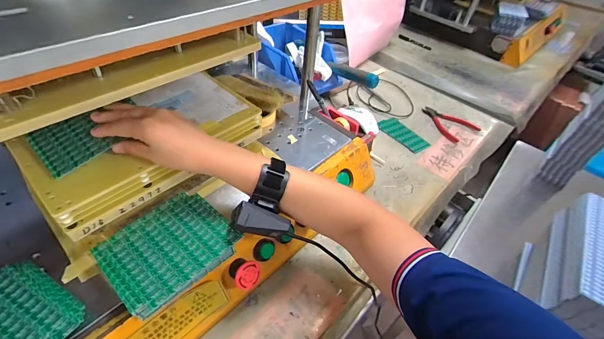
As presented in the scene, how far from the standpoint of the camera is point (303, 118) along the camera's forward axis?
2.348 ft

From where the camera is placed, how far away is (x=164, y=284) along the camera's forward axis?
1.096 ft

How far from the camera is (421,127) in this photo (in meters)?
0.773

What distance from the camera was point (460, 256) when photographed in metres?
0.689

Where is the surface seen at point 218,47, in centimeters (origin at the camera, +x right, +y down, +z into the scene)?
(-10.7, -15.7, 39.9)

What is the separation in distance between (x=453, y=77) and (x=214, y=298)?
3.057 feet

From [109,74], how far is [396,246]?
1.206 ft

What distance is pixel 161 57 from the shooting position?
0.362m

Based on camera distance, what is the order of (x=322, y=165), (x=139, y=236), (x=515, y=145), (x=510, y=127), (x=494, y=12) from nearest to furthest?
(x=139, y=236) < (x=322, y=165) < (x=510, y=127) < (x=515, y=145) < (x=494, y=12)

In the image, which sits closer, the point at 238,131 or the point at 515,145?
the point at 238,131

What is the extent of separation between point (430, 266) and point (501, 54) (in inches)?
41.78

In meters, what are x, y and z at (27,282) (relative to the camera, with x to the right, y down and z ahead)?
(-0.280, 0.115, 0.316)

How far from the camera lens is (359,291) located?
46.5 cm

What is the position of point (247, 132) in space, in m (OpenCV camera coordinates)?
(-0.087, -0.059, 0.496)

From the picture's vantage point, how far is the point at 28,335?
28.4 centimetres

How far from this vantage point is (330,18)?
0.918 m

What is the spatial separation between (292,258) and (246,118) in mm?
233

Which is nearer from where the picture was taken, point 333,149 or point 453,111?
point 333,149

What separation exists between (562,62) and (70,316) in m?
1.494

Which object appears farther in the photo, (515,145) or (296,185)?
(515,145)

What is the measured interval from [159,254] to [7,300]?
0.137 metres

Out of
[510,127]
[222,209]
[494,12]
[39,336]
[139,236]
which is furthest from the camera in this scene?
[494,12]

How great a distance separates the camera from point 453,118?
792mm
